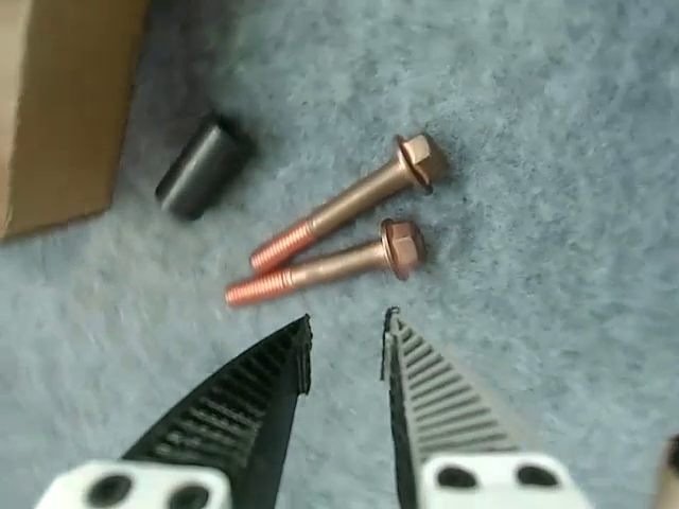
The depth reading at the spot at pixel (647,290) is 148 millimeters.
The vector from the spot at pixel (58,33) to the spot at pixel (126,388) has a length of 142 millimeters.
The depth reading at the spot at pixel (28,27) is 119 millimeters.
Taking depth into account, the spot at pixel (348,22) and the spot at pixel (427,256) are 78 millimeters apart.
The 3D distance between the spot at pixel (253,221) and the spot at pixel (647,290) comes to 131 millimeters.
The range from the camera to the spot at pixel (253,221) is 174 millimeters.
